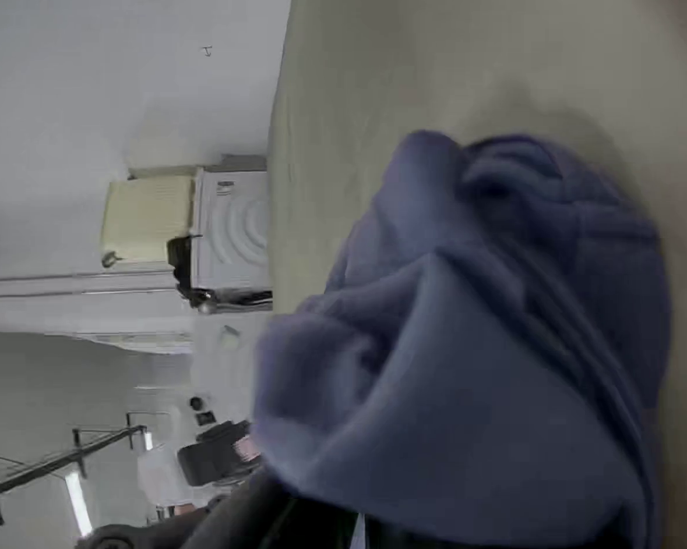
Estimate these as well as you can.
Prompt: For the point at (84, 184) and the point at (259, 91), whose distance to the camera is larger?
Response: The point at (84, 184)

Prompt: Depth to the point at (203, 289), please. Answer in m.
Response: ~1.29 m

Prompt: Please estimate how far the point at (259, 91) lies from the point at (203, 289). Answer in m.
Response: ~0.82 m

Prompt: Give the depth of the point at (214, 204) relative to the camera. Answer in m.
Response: ~1.38 m

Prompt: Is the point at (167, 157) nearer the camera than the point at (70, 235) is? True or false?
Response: True

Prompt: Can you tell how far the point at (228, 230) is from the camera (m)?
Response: ~1.36 m

